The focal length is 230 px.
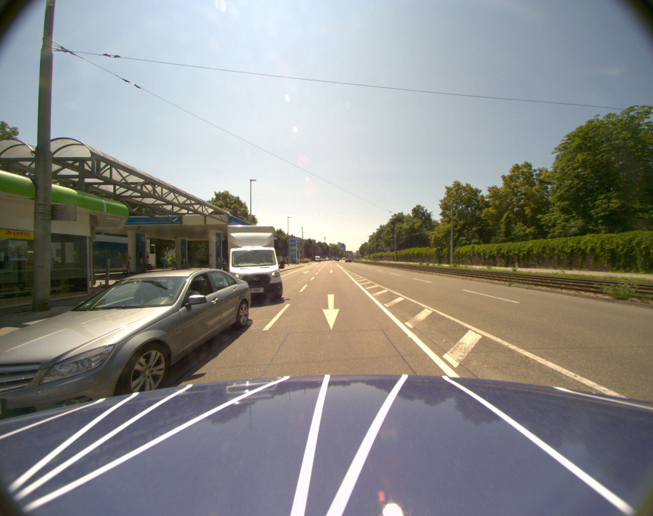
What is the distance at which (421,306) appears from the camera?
7448mm

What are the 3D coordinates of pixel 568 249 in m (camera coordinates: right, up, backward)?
(21.28, 0.99, -20.26)

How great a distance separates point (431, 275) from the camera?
64.5 feet

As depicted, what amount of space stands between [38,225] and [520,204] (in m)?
46.1

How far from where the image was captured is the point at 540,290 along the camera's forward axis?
10523mm

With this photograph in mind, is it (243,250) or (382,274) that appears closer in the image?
(243,250)

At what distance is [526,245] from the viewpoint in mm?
24569

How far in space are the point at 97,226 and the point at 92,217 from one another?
8.80 ft

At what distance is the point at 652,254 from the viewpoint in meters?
15.0

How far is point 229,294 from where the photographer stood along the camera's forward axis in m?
4.93

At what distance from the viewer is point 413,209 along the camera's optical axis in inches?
2915

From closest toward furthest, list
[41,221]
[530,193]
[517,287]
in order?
[41,221]
[517,287]
[530,193]

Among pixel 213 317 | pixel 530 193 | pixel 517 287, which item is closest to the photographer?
pixel 213 317

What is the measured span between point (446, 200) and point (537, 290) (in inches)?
1521

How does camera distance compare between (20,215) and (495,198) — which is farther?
(495,198)

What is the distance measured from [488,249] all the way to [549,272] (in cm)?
1115

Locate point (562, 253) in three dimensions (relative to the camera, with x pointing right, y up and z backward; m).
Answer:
(21.30, 0.63, -20.79)

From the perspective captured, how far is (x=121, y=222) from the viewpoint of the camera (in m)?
10.4

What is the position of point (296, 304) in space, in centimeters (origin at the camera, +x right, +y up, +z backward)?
(-116, -163, -851)

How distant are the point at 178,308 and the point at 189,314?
2.72ft

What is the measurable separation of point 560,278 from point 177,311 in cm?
2222

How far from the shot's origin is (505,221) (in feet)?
98.9

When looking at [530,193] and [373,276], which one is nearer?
[373,276]
